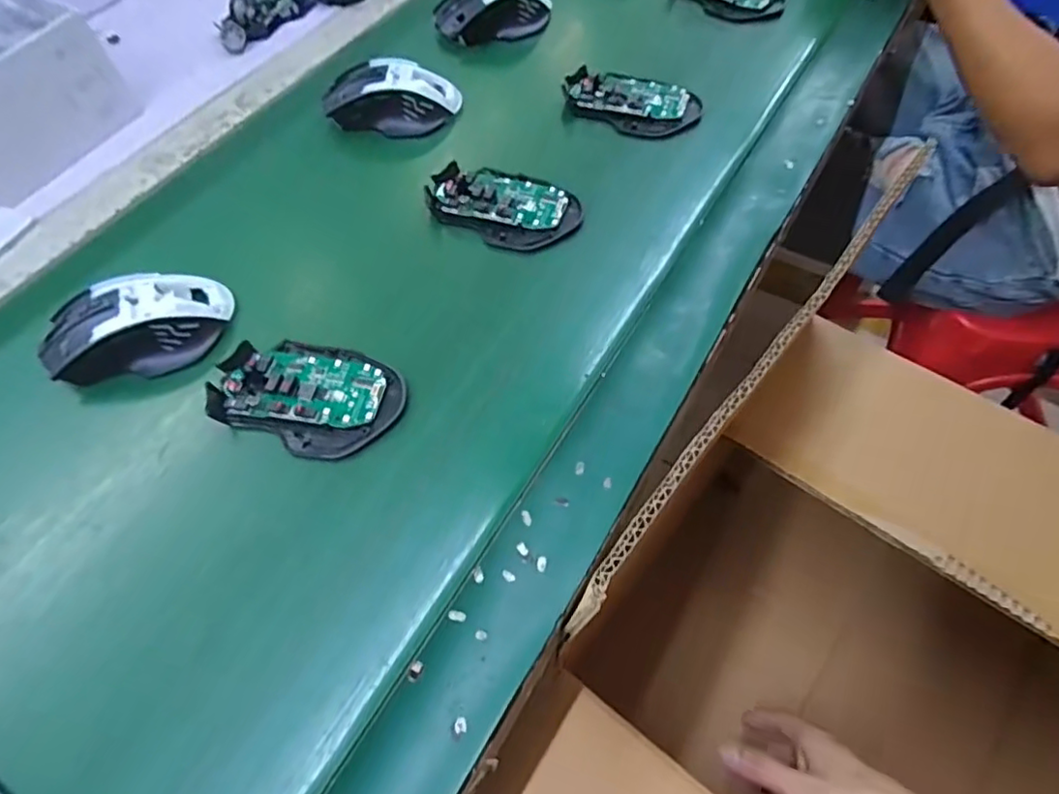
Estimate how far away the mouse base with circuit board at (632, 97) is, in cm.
50.9
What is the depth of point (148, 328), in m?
0.373
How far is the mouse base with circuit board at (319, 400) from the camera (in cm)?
36.8
